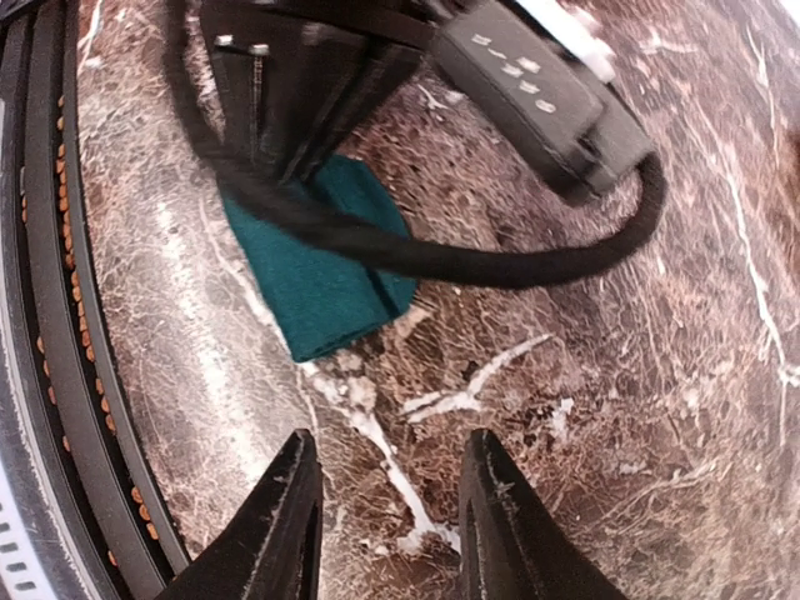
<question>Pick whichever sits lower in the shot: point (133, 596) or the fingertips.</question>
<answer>Point (133, 596) is lower in the shot.</answer>
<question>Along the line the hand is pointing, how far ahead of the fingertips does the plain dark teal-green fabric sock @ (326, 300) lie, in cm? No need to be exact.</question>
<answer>7cm ahead.</answer>
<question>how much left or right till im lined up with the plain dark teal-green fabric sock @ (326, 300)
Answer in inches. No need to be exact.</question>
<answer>Looks like 1in left.</answer>
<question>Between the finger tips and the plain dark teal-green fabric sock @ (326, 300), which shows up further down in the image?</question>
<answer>The finger tips are further down in the image.</answer>
